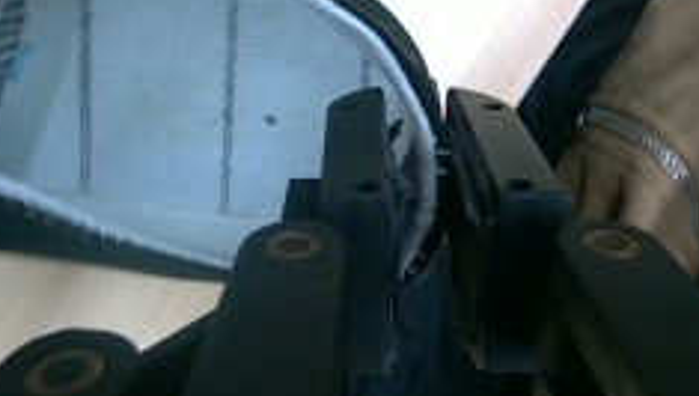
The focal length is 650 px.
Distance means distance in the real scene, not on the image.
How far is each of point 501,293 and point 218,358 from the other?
0.042m

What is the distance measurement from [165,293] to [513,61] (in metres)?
0.125

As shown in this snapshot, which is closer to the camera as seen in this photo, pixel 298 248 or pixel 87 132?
pixel 298 248

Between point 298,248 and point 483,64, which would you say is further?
point 483,64

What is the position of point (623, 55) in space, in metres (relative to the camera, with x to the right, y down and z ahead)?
(0.120, -0.062, 0.274)

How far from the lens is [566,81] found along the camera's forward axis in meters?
0.281

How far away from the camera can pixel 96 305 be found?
18.2cm

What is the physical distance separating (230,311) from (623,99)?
0.233 meters

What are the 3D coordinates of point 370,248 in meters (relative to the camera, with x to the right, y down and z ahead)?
(0.003, 0.006, 0.083)

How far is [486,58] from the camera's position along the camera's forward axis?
0.196m

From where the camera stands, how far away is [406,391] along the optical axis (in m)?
0.312

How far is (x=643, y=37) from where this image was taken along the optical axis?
0.886ft

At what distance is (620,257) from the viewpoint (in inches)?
2.87

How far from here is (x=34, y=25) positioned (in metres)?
0.156

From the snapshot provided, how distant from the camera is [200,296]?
19.0 cm

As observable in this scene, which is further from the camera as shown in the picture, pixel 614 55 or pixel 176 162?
pixel 614 55

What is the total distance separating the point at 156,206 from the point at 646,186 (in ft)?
0.586

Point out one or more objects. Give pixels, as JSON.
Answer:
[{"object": "heel collar", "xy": [423, 147]}]
